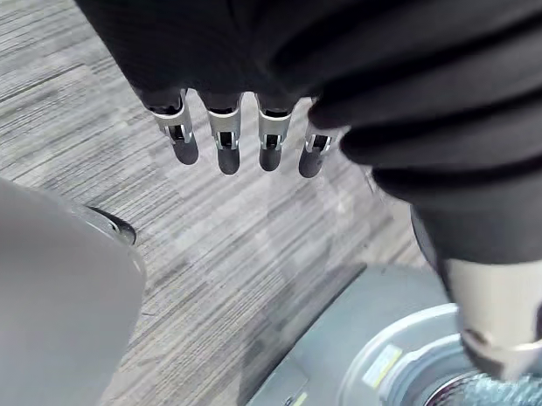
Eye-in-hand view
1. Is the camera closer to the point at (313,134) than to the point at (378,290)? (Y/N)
Y
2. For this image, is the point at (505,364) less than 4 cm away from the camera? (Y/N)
N
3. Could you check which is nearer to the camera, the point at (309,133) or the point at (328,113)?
point at (328,113)
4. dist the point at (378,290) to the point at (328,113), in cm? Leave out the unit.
70.4
